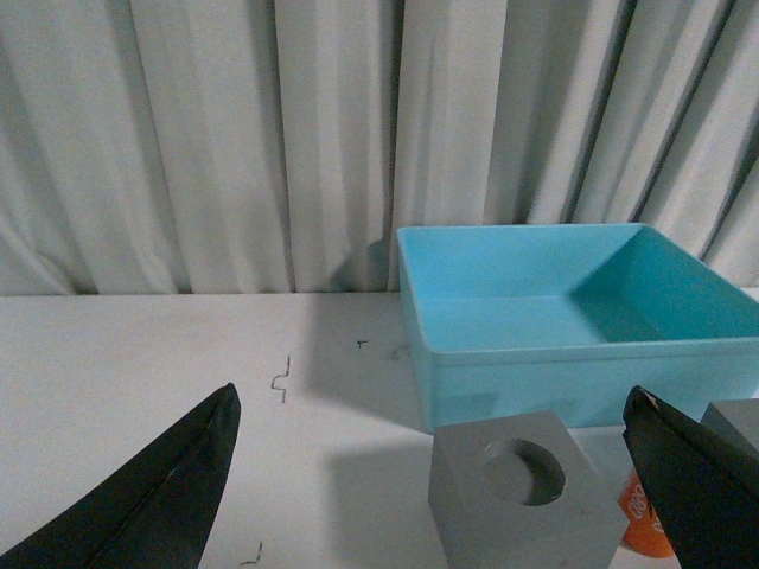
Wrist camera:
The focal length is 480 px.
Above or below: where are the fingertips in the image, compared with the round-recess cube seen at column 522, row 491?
The fingertips appear above the round-recess cube seen at column 522, row 491 in the image.
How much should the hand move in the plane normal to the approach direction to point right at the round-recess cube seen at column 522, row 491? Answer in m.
Shift 0.081 meters right and 0.187 meters down.
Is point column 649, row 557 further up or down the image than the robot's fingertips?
Point column 649, row 557 is further down in the image.
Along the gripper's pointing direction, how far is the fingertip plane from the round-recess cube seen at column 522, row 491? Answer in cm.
Around 11.6 centimeters to go.
